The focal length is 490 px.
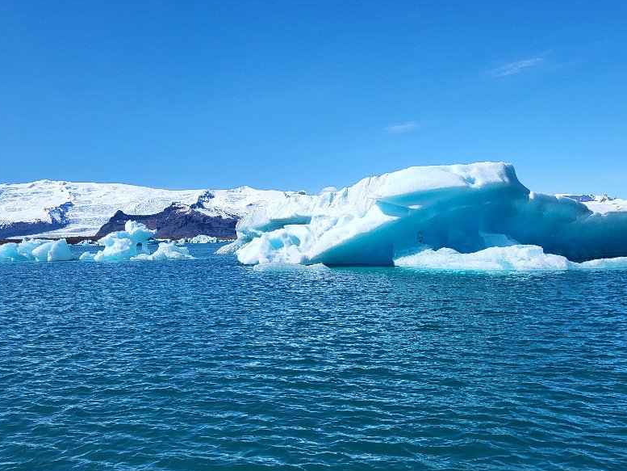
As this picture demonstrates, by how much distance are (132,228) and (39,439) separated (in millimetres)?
60458

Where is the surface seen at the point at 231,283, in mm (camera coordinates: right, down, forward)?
(-5381, 3143, 32723)

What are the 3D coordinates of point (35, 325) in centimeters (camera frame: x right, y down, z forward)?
(-1091, 351, 1973)

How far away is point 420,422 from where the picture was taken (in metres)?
8.76

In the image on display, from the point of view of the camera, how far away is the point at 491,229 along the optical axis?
37485 mm

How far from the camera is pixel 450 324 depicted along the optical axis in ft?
54.7

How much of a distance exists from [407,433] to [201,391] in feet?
15.9

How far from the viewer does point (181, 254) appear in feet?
202

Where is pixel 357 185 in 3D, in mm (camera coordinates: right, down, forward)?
(3835, -4388, 42645)

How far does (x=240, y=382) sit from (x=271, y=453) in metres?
3.76

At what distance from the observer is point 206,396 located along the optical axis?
10.6 meters

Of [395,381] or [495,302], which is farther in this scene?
[495,302]

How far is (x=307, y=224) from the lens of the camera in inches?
1958

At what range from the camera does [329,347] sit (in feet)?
47.1

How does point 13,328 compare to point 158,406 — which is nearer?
point 158,406

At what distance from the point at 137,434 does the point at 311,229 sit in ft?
110

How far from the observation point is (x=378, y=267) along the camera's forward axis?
38.3 m

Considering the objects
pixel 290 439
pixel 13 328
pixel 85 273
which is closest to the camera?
pixel 290 439

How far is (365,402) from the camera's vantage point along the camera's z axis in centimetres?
984

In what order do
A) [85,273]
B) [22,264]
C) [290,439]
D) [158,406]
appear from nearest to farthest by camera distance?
[290,439] < [158,406] < [85,273] < [22,264]

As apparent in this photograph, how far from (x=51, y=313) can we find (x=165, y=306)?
4838 millimetres

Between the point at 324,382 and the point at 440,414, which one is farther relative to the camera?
the point at 324,382

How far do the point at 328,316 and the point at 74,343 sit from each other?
8.84 metres
